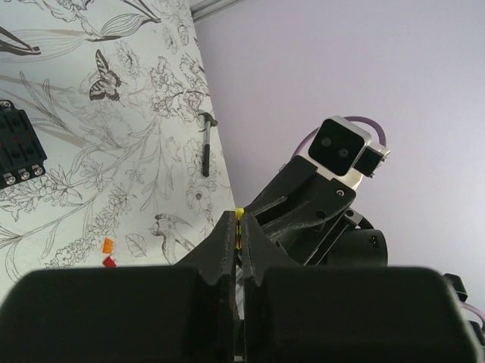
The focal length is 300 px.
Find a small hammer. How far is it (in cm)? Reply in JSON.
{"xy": [206, 144], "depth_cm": 69.1}
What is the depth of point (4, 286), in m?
0.28
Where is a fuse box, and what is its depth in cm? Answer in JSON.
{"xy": [15, 147], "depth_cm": 29.4}
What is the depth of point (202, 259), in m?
0.09
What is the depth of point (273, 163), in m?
0.77
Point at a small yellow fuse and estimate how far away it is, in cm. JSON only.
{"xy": [239, 216], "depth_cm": 13.7}
